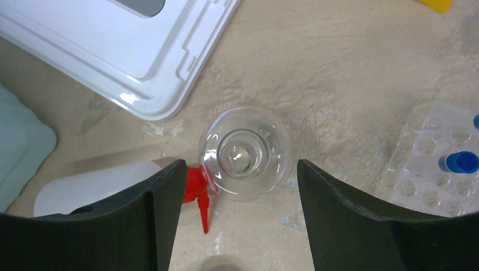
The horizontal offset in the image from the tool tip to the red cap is 3.9 centimeters left.
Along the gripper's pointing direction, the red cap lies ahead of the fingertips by 2.1 centimeters.
